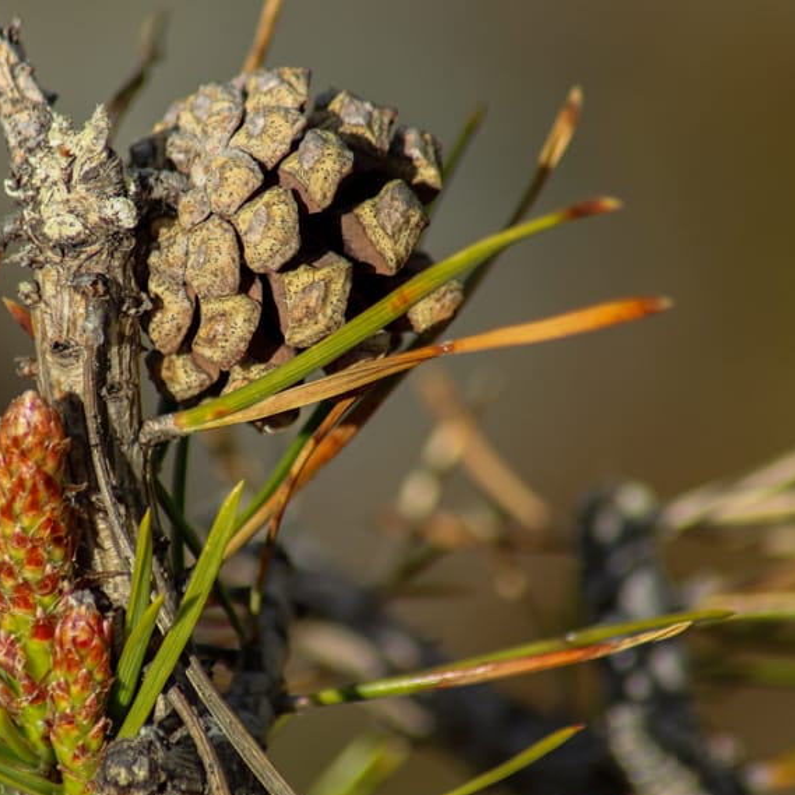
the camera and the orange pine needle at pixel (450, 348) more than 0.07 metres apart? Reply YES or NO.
YES.
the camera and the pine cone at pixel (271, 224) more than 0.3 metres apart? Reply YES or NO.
NO.
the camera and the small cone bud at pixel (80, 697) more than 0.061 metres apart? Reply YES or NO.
YES.
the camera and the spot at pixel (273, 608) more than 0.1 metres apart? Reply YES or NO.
YES.
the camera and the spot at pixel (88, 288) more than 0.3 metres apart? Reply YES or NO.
NO.
